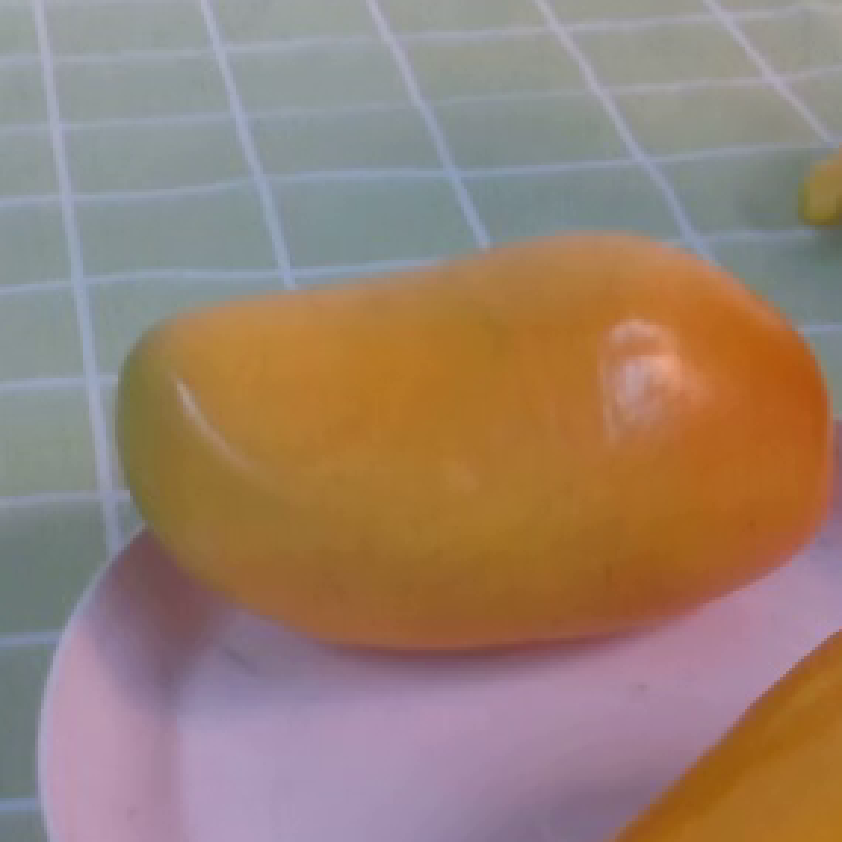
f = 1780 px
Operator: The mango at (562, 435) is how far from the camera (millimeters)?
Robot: about 265 millimeters
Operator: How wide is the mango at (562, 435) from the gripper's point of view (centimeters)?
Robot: about 6.2 centimeters
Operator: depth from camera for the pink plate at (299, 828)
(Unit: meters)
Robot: about 0.279 meters
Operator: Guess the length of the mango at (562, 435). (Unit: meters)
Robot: about 0.108 meters
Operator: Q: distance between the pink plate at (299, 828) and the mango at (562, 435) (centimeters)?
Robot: about 7.2 centimeters
